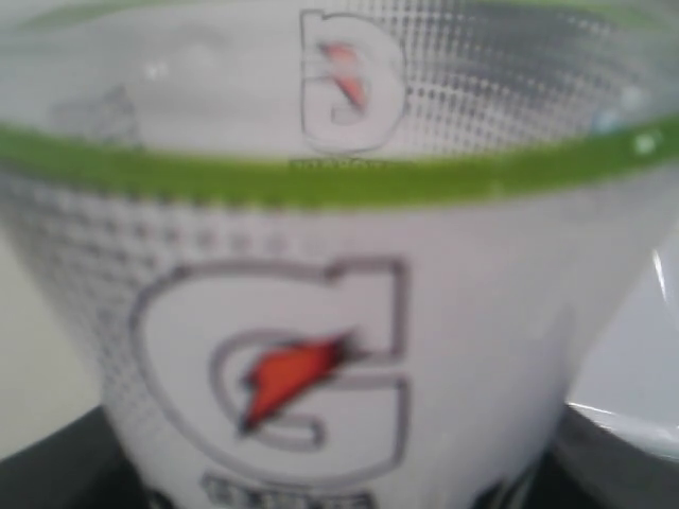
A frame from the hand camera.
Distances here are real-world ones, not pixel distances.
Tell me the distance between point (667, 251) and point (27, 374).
30.4 cm
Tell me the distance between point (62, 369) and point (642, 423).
23.2 cm
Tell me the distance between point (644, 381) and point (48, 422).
23.7 cm
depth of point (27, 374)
22.1 cm
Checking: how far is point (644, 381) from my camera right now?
21.3 cm
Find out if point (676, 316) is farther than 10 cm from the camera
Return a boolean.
true
